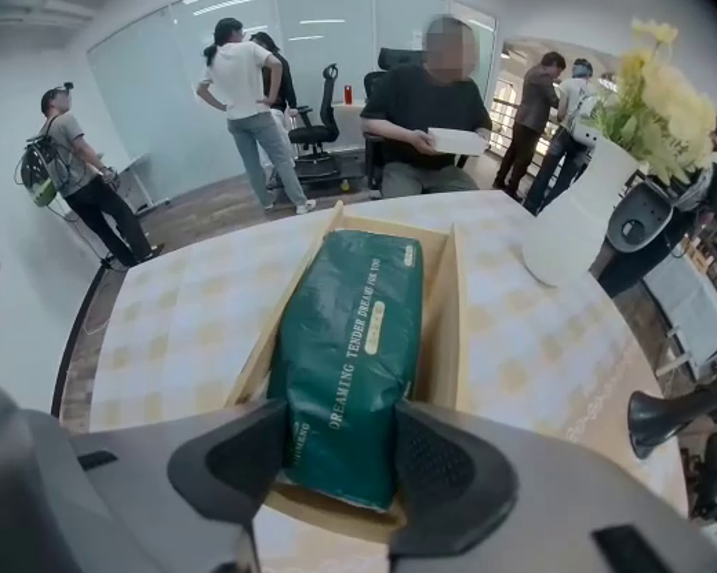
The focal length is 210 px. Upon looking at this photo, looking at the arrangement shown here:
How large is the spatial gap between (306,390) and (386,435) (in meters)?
0.04

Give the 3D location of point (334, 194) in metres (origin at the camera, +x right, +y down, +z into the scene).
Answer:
(-0.219, -0.864, 1.882)

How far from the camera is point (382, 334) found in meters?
0.09

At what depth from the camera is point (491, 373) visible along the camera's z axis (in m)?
0.17

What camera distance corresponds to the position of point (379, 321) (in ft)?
0.32

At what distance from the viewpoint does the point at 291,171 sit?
1484 mm

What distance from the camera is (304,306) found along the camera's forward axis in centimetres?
10.0

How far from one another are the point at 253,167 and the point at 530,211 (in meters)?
2.59

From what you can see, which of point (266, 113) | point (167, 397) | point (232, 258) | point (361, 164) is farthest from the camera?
point (361, 164)

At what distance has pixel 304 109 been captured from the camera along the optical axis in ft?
5.75

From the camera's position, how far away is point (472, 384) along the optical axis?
16.6cm

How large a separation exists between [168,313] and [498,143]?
15.538 feet

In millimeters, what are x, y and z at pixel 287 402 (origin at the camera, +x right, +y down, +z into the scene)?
(-30, 50, 79)

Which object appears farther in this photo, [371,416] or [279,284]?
[279,284]

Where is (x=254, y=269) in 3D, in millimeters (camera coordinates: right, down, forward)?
(-131, -23, 247)

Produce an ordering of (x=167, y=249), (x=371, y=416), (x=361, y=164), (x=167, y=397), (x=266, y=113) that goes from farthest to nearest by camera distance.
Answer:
1. (x=361, y=164)
2. (x=167, y=249)
3. (x=266, y=113)
4. (x=167, y=397)
5. (x=371, y=416)

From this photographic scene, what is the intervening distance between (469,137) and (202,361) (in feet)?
3.40

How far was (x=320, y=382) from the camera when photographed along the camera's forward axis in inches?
3.19

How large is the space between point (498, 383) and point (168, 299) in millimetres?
394

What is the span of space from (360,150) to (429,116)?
94.09 inches

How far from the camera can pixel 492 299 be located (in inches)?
8.96

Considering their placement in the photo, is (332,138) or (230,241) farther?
(332,138)

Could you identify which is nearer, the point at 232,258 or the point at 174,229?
the point at 232,258
